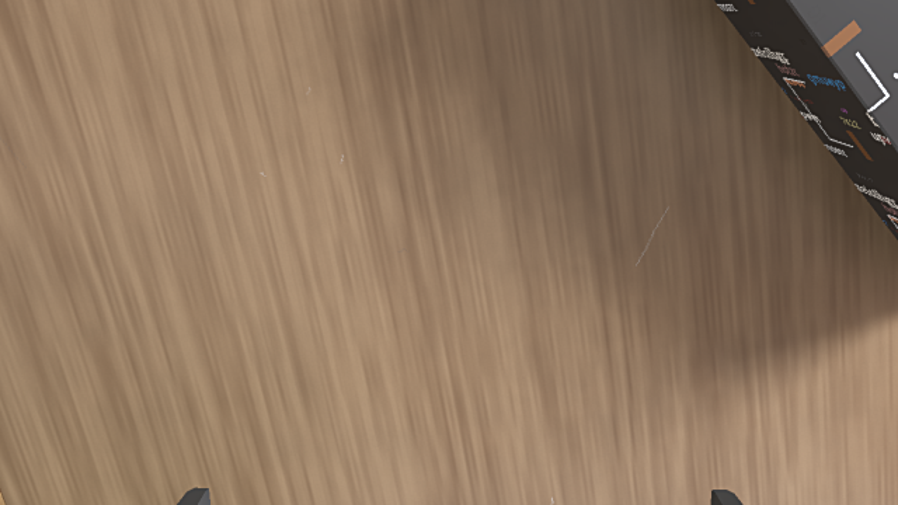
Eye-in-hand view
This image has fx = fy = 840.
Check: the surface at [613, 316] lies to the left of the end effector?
no
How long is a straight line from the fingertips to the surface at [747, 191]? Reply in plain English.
290mm in a straight line.
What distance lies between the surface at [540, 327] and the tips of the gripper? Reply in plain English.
269mm away.
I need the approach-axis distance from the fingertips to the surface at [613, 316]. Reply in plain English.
Looks like 258mm.
